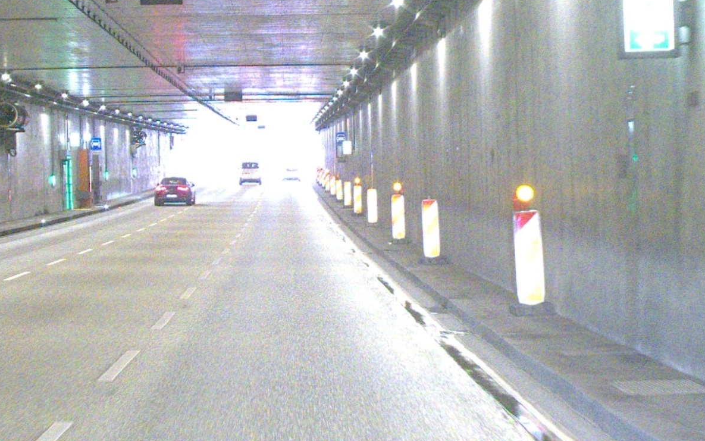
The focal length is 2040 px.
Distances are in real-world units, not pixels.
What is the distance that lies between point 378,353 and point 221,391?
3.76 meters

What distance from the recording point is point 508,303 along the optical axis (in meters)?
25.3

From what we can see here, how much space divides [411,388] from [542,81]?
9.82m

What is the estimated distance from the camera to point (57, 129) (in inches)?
3089

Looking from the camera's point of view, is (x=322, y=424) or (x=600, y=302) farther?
(x=600, y=302)

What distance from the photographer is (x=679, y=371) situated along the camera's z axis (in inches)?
637

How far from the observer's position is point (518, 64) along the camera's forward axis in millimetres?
28573

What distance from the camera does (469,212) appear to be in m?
37.4

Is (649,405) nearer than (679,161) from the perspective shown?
Yes

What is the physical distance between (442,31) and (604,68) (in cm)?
2108

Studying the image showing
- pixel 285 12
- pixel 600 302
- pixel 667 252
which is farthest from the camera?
pixel 285 12

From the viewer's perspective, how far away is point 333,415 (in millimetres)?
14346

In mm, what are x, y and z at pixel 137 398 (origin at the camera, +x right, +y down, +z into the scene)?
(-1616, 1330, 15299)

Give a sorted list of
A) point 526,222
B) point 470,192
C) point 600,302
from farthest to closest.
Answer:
point 470,192
point 526,222
point 600,302

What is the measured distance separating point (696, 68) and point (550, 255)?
7.46 m

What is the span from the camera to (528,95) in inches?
1068

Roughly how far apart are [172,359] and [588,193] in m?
5.22

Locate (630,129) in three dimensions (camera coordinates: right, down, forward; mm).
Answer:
(2550, -832, 18795)

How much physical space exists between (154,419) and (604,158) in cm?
781

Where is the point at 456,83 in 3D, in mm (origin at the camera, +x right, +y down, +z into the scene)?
(2040, -2675, 40045)

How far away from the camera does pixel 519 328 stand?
21190 mm

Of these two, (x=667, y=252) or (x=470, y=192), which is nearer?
(x=667, y=252)

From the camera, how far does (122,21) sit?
148 ft
